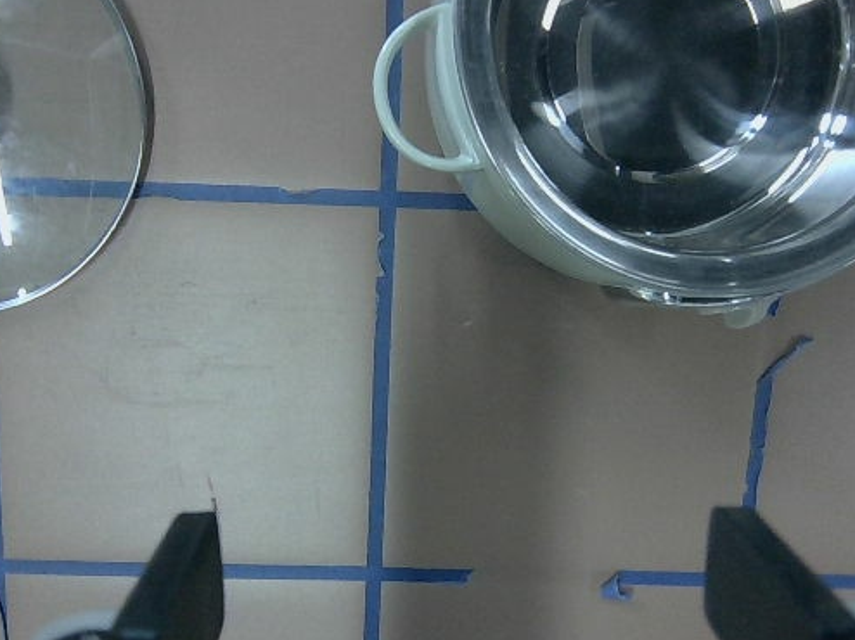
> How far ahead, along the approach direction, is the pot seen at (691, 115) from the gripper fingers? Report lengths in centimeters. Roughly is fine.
30 cm
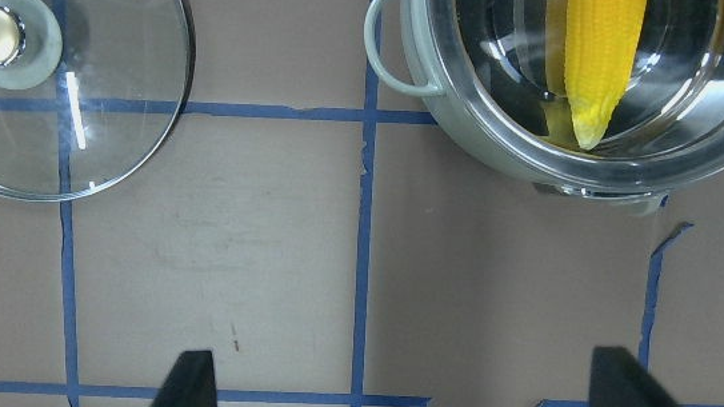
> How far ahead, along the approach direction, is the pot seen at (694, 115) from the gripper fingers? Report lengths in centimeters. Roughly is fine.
26 cm
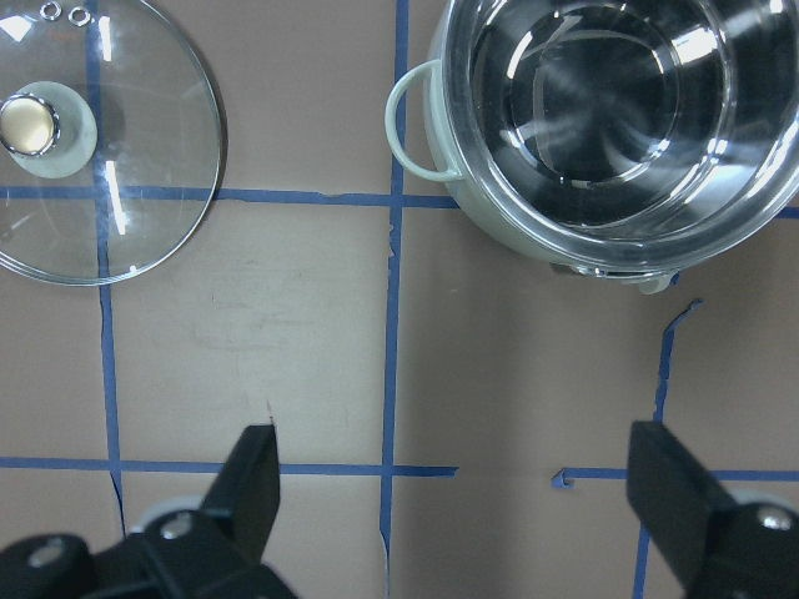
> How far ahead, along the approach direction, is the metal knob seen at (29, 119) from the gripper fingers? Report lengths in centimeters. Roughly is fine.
25 cm
